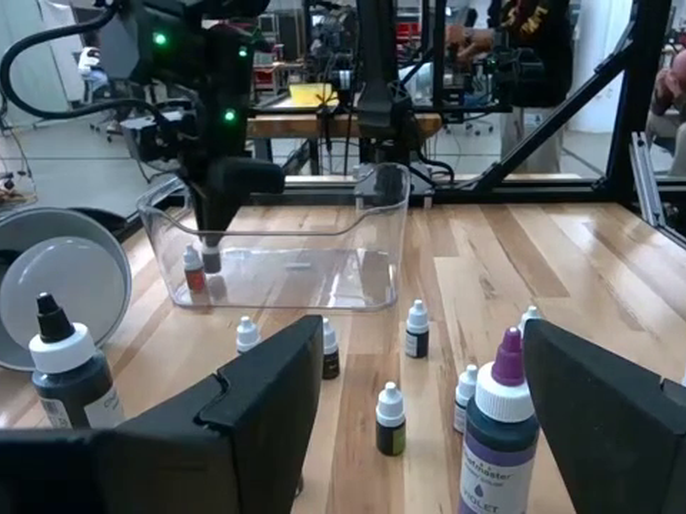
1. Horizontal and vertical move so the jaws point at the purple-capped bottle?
right by 3.4 centimeters / down by 6.7 centimeters
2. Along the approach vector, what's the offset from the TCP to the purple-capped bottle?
5.2 centimeters
